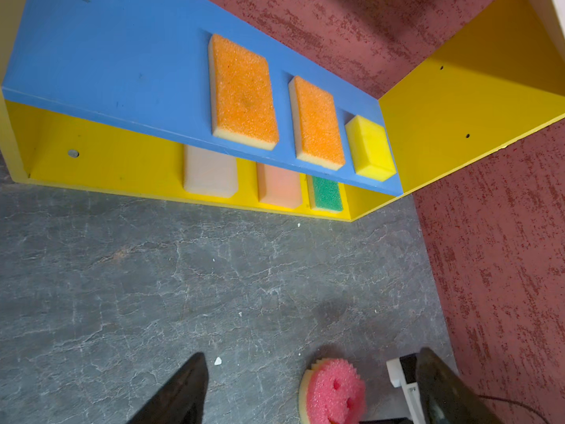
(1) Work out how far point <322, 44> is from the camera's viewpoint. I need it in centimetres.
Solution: 51.9 centimetres or so.
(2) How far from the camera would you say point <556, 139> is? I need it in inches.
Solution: About 21.6 inches.
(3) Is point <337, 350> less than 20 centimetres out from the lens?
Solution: nope
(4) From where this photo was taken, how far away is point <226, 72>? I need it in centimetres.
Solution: Point <226, 72> sits about 29.6 centimetres away.
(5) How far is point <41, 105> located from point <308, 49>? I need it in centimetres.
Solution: Around 44.8 centimetres.
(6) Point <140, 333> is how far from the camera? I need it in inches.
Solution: The camera is 12.6 inches from point <140, 333>.
